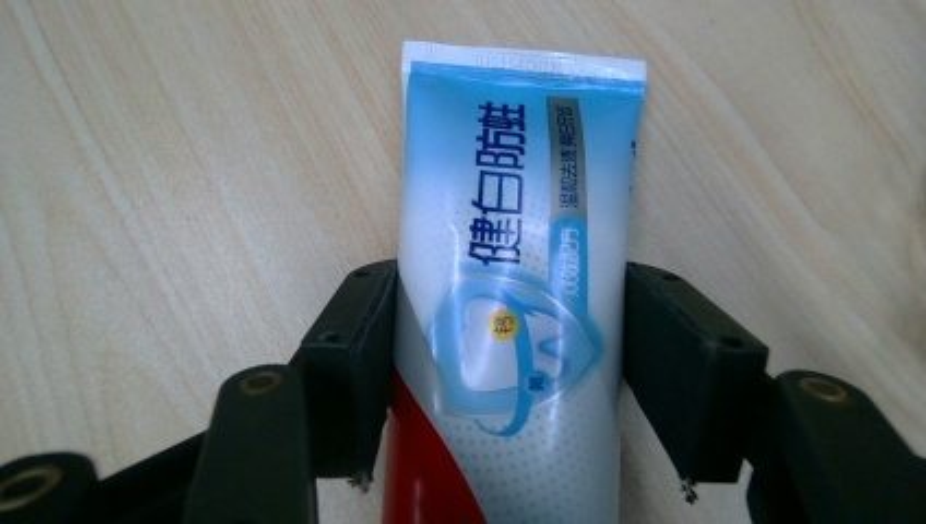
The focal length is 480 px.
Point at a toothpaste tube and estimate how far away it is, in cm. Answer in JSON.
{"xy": [523, 116], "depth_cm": 10.5}
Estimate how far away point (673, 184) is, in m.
0.117
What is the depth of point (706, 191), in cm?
11.6
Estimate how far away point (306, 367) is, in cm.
6.6
